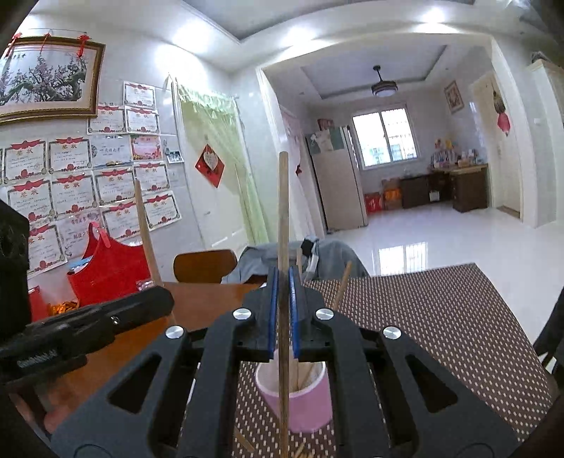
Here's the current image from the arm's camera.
Range to the spot at pixel <256, 32>? Roughly is fine. Don't use digits.
one hundred fifty-one centimetres
Which is at a greater distance from the camera, the spot at pixel <372, 315> or the spot at pixel <165, 225>?
the spot at pixel <165, 225>
Order the spot at pixel <166, 94> and the spot at pixel <266, 196> by distance to the camera: which is closest?
the spot at pixel <166, 94>
What's the distance to the spot at pixel <318, 105> from the camera position? Roughly is fine. Don't use digits.
three hundred sixty-one centimetres
